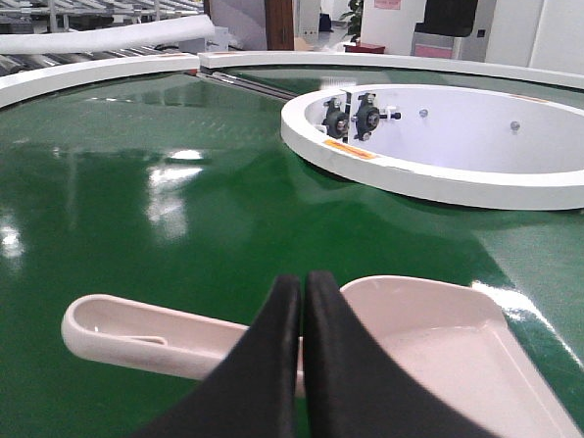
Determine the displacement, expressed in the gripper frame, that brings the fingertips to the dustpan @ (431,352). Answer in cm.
9.5 to the right / 16.6 down / 17.6 forward
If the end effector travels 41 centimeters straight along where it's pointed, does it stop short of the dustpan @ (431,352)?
Nope.
